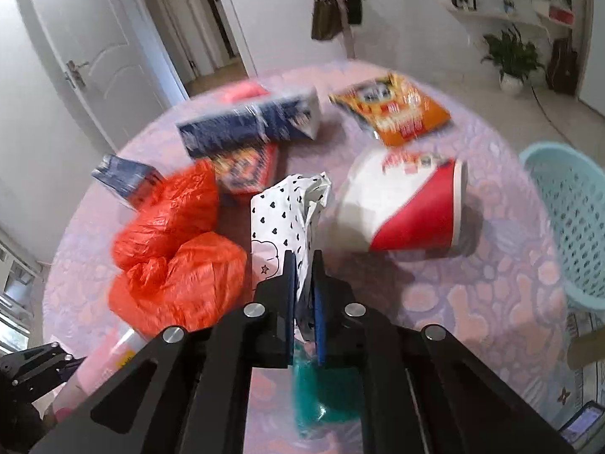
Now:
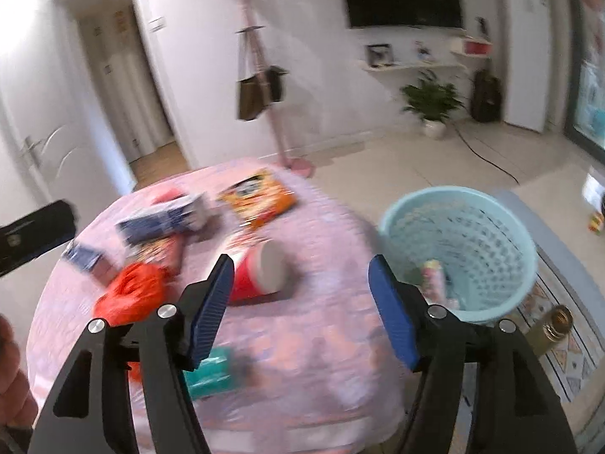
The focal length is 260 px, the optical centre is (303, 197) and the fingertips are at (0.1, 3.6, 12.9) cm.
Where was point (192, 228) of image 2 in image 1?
[306, 135]
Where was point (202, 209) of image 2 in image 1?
[316, 111]
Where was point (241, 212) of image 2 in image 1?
[374, 121]
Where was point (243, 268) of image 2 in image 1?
[433, 195]
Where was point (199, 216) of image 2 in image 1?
[312, 119]
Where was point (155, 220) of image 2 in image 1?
[242, 121]
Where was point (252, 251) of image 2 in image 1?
[446, 169]
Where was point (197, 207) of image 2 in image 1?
[311, 105]
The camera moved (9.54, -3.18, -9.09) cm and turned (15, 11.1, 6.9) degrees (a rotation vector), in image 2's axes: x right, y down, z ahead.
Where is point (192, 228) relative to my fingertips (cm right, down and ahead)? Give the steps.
Match in image 1: (306, 135)
Lens distortion: too large to triangulate
Estimated depth ≈ 29.8 cm
Right of the camera ≈ -13.7 cm
Down from the camera ≈ 3.9 cm
Offset = (right, down, depth) − fingertips = (-13.7, 3.9, 29.8) − (0.1, 3.6, 12.9) = (-13.8, 0.3, 16.9) cm
Would the fingertips close on that exact spot? no
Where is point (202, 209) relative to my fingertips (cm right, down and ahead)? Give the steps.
Match in image 1: (316, 111)
Lens distortion: too large to triangulate
Estimated depth ≈ 31.7 cm
Right of the camera ≈ -13.1 cm
Down from the camera ≈ 1.6 cm
Offset = (right, down, depth) − fingertips = (-13.1, 1.6, 31.7) − (0.1, 3.6, 12.9) = (-13.2, -2.0, 18.8) cm
Would the fingertips close on that exact spot? no
